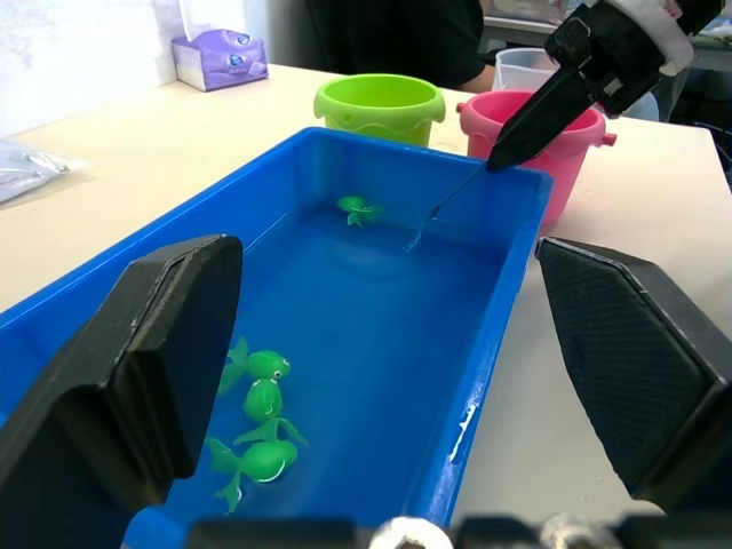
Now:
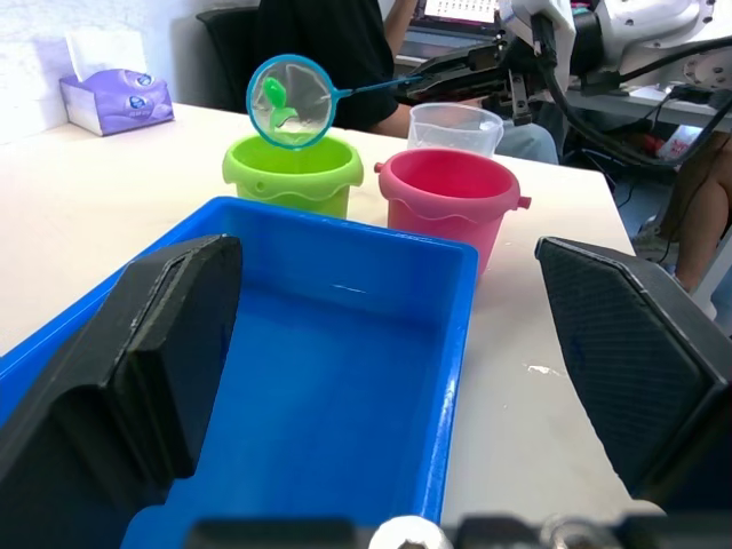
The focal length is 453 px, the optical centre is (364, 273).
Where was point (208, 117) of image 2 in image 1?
[300, 76]
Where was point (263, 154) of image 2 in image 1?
[352, 91]
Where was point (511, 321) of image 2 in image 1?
hidden
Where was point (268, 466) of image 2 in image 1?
[342, 351]
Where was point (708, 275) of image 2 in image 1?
out of view
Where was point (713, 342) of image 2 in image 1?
on the gripper
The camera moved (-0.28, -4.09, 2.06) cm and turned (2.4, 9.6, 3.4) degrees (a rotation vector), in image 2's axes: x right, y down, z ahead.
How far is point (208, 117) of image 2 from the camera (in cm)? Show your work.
In image 1: (300, 76)
Lens distortion: small
Corrected for the turn = (300, 76) rotated by (-2.4, -9.6, -3.4) degrees = (210, 97)
Shift in y = 97 - 117 = -20 px
Pixels from centre = 97 - 273 = -176 px
Depth = (focal length × move down - pixels from centre × move ahead) / shift = (453 × (-4.09) - (-176) × 2.06) / (-20) = (-1852.77 - (-362.56)) / (-20) = -1490.21 / (-20) = 74.5 cm
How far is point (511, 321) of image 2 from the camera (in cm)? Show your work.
In image 1: hidden, so can't triangulate
Depth ≈ 35.4 cm
